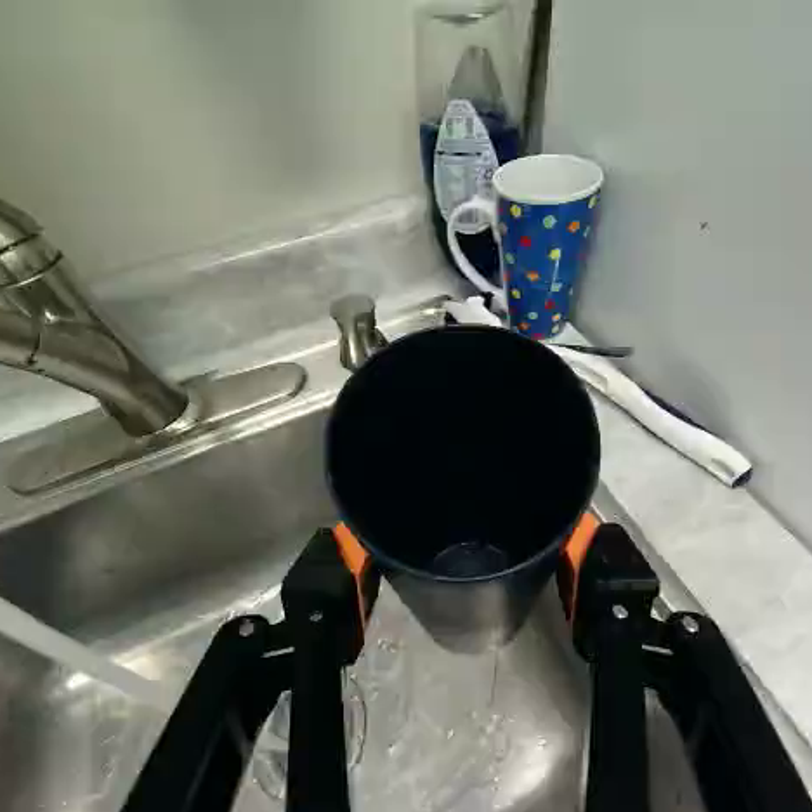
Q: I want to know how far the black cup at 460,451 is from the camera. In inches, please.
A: The black cup at 460,451 sits about 7.3 in away.
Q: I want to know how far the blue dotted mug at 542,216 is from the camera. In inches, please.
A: The blue dotted mug at 542,216 sits about 12.6 in away.
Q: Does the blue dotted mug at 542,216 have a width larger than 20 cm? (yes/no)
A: No.
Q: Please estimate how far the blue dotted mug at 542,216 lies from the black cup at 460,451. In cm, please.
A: I get 23.2 cm.
